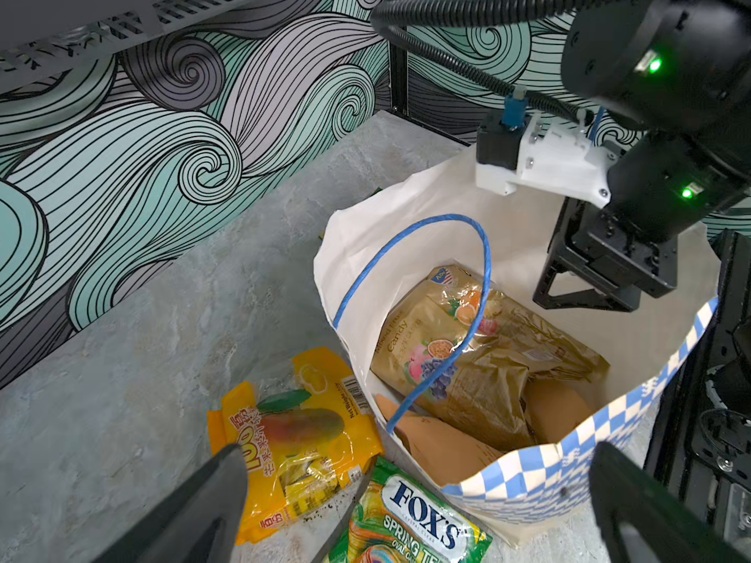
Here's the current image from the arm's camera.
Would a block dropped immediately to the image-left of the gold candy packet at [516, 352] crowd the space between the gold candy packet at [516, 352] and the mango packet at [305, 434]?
yes

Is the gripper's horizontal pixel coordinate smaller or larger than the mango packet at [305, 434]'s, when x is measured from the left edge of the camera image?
larger

